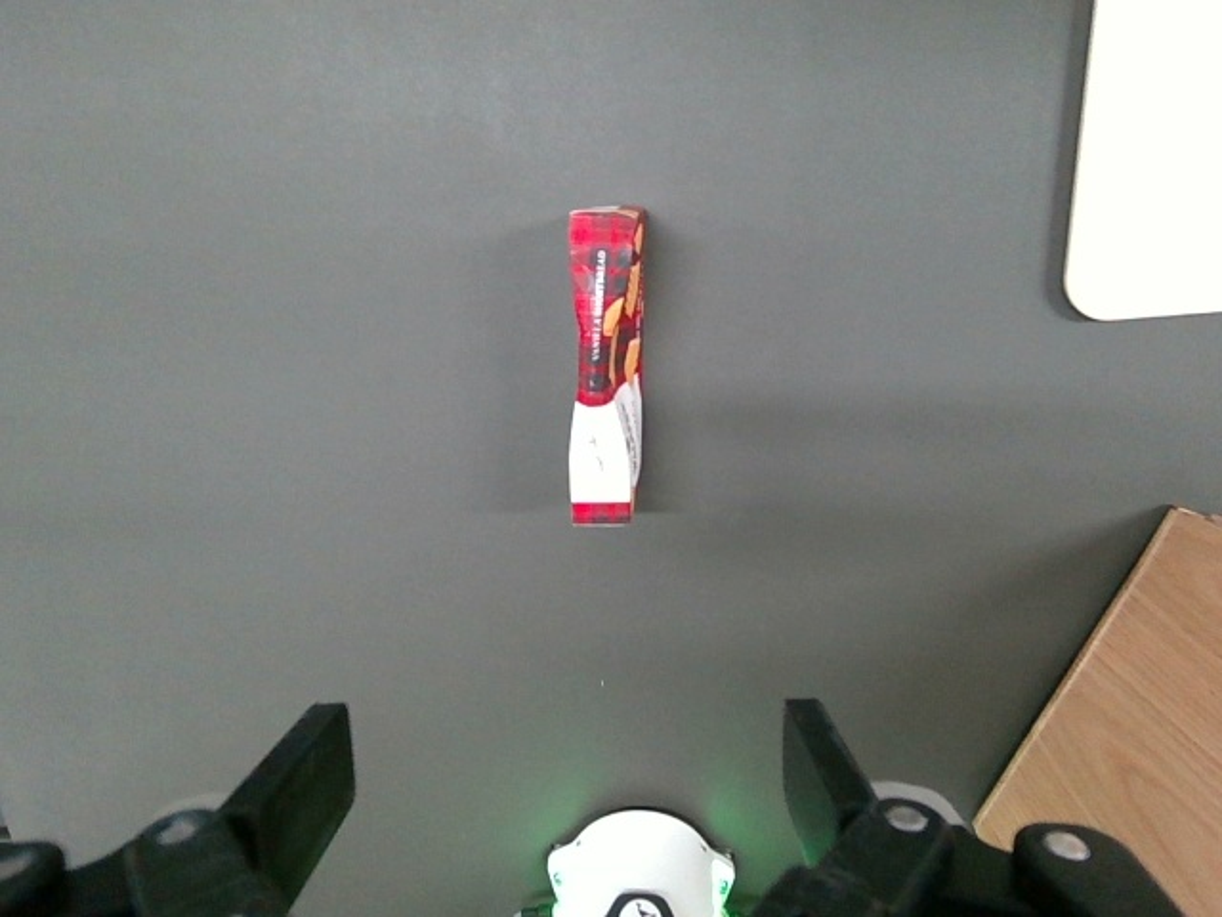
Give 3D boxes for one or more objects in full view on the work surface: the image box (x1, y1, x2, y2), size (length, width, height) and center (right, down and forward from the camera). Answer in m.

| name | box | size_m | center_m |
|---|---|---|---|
| red snack box | [569, 206, 645, 525] | [0.196, 0.045, 0.100] | [-0.002, -0.067, 0.503] |

